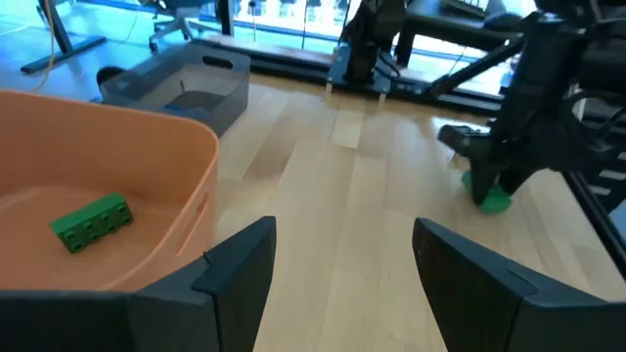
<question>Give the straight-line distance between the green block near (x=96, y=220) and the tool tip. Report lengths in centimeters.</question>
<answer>31.2</answer>
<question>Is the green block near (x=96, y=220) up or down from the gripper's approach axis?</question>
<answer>down</answer>
